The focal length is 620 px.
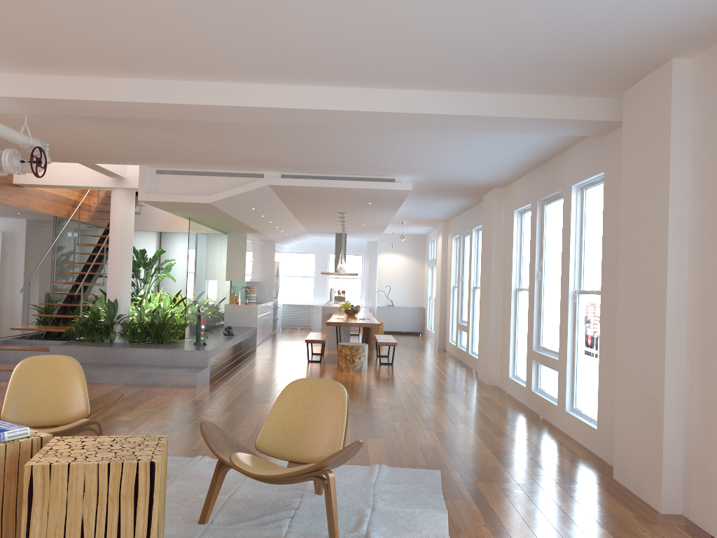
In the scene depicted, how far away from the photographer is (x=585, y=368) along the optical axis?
5.60m

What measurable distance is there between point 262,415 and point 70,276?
6.54 meters

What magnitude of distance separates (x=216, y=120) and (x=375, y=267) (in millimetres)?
12689

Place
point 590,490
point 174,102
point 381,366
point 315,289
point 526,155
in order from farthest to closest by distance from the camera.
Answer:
point 315,289, point 381,366, point 526,155, point 174,102, point 590,490

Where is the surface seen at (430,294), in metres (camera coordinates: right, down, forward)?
(1.90, 0.67, 16.25)

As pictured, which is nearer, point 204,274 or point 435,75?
point 435,75

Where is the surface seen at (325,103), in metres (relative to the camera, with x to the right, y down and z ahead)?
(-0.24, -1.24, 4.64)

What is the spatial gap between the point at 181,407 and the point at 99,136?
9.36ft

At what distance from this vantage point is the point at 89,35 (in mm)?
3810

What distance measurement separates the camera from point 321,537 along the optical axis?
3.23 m

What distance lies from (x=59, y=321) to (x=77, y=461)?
757 cm

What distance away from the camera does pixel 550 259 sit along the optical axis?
6671mm

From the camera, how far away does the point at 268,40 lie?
12.5 feet

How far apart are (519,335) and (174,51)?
213 inches

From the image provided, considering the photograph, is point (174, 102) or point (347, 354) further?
point (347, 354)

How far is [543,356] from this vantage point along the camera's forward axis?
21.5 feet

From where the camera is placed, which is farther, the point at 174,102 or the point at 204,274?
the point at 204,274

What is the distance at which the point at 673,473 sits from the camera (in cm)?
379

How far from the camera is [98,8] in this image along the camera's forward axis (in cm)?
341

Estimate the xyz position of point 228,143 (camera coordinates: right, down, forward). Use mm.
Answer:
(-1323, -1273, 6325)

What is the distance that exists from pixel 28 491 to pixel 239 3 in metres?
2.56

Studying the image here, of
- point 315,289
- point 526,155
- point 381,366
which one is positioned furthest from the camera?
point 315,289

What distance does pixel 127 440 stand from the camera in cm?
308
